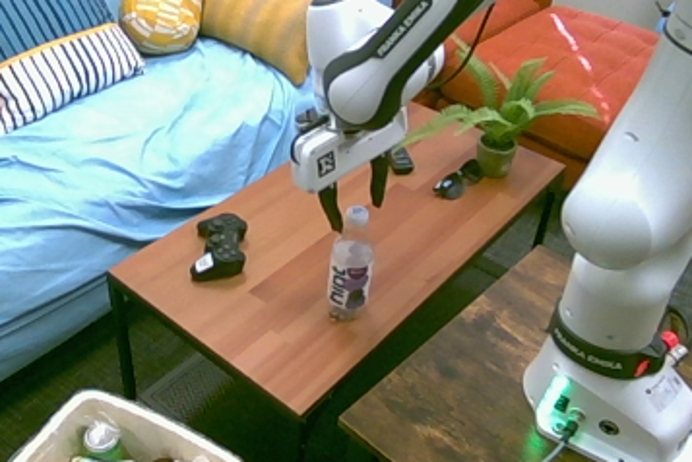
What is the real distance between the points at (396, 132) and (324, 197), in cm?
14.2
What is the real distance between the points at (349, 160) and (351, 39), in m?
0.185
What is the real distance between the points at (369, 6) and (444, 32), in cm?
17.6
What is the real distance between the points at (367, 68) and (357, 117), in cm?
6.0
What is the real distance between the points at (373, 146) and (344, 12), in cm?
22.4
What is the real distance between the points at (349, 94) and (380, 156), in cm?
26.7
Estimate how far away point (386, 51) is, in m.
0.839
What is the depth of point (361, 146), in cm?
108.4
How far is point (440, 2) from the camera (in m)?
0.787
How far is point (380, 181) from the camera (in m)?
1.149
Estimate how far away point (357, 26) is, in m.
0.959
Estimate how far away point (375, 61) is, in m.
0.853
